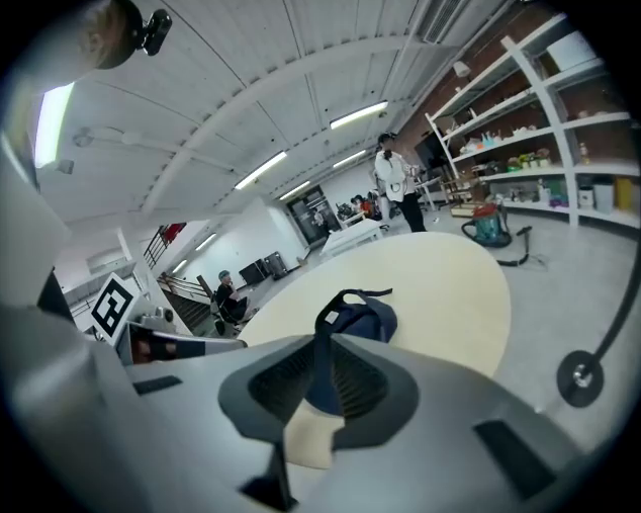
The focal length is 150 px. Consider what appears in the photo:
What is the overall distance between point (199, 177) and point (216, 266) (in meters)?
3.90

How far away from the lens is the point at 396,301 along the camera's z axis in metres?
0.36

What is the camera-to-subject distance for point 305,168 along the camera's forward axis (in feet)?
14.82

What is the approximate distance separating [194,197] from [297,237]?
3.53 metres

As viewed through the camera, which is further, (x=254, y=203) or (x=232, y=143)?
(x=254, y=203)

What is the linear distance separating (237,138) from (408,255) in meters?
2.80

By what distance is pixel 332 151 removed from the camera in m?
4.12

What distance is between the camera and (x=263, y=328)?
1.869ft

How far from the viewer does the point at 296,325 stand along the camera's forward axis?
1.590ft

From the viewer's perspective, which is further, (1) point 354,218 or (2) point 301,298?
(1) point 354,218

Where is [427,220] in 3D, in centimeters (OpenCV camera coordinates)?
(236.9, -82.0, 295.7)

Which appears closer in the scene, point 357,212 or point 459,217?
point 459,217

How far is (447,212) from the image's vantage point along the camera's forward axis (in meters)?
2.67

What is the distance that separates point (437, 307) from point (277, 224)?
4928mm

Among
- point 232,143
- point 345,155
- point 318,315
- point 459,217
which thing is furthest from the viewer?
point 345,155

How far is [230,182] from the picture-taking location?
2977 millimetres

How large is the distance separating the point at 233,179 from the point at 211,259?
355.8cm

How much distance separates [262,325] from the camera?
23.82 inches

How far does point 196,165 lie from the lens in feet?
6.04

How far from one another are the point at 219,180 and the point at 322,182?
10.649ft

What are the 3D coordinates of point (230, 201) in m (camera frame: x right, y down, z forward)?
(-2.433, -1.479, 3.658)

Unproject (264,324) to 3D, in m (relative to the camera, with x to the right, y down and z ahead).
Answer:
(-0.242, 0.292, 0.605)

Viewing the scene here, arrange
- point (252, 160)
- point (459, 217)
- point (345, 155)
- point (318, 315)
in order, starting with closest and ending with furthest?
point (318, 315)
point (459, 217)
point (252, 160)
point (345, 155)
